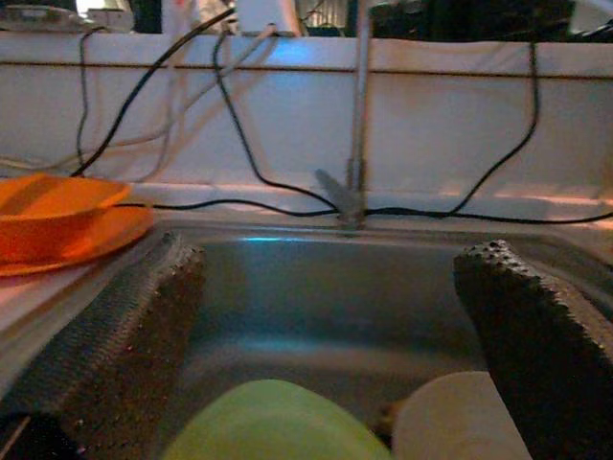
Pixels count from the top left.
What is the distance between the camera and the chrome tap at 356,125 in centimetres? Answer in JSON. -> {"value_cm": 48.0}
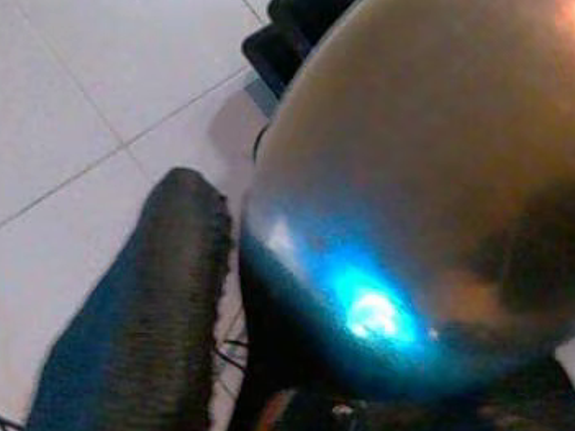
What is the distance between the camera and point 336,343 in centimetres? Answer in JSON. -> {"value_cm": 7.0}
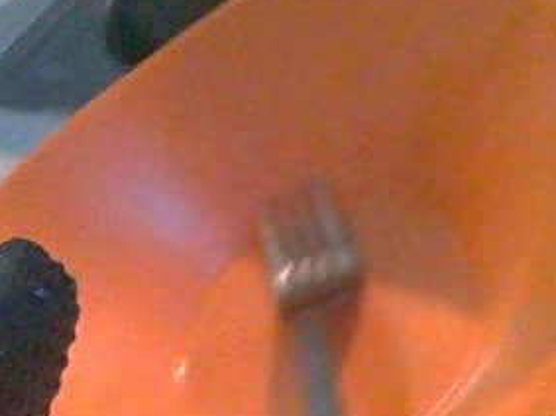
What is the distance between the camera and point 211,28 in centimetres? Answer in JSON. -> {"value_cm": 25.5}
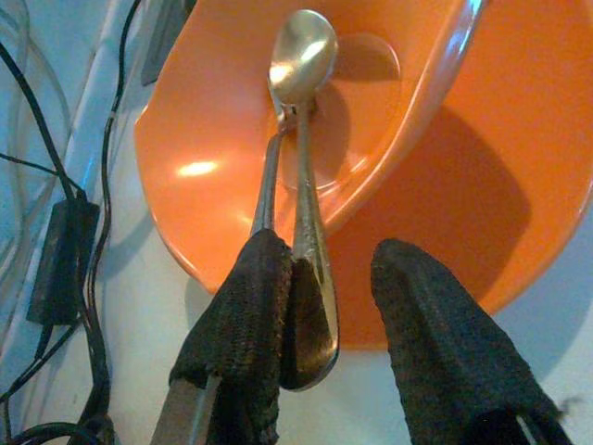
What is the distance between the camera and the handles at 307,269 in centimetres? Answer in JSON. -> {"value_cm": 9.5}
